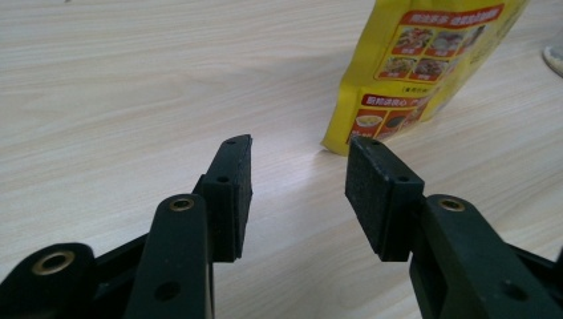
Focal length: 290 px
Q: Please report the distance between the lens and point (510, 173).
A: approx. 19.8 cm
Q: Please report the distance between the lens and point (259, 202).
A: approx. 16.2 cm
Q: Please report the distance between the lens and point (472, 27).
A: approx. 12.3 cm
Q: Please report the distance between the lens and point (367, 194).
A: approx. 9.3 cm
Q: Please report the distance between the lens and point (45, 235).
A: approx. 13.7 cm
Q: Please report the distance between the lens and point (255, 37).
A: approx. 25.3 cm
